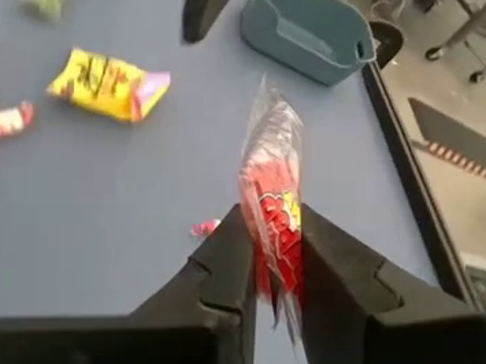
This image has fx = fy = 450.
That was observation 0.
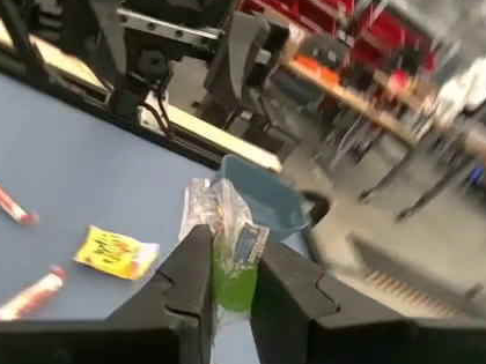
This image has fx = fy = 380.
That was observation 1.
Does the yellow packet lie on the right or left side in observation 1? left
